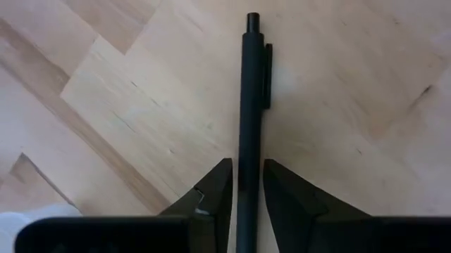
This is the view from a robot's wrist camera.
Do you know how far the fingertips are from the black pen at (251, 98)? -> 0.034m
